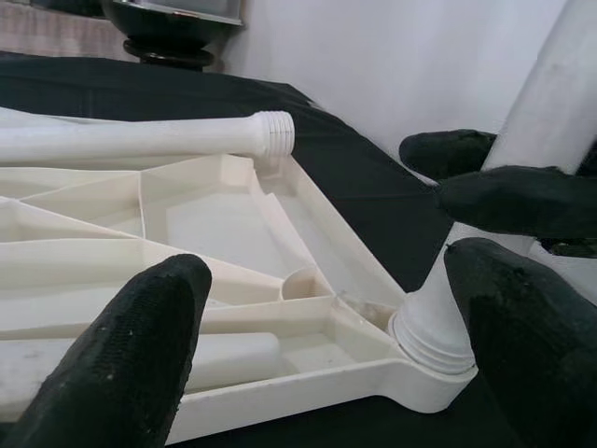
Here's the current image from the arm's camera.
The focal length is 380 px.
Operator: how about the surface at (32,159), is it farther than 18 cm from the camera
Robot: Yes
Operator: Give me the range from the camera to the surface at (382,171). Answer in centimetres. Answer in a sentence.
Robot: Relative to the camera, the surface at (382,171) sits at a depth of 57.5 cm.
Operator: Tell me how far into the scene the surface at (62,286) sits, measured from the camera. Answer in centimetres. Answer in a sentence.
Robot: Looking through the camera, the surface at (62,286) is about 23.7 cm away.
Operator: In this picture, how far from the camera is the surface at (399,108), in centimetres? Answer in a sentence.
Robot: From the look of it, the surface at (399,108) is 64.1 cm from the camera.
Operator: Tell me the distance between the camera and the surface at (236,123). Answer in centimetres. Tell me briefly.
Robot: The camera depth at the surface at (236,123) is 39.8 cm.
